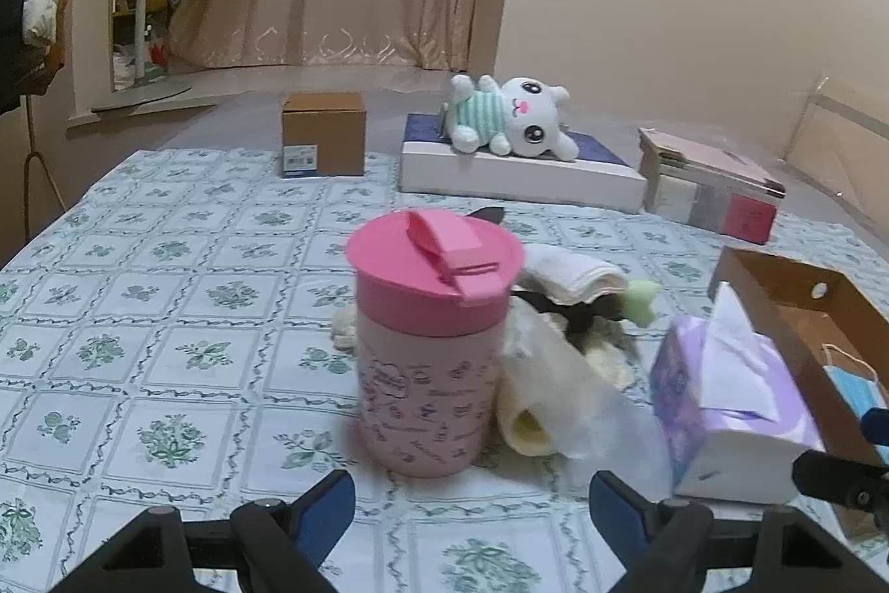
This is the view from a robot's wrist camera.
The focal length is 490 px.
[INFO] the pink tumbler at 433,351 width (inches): 3.0
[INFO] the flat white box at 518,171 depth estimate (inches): 25.0
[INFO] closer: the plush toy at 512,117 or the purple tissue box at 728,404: purple tissue box
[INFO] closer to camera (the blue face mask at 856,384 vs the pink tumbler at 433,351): pink tumbler
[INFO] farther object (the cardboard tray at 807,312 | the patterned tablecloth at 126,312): cardboard tray
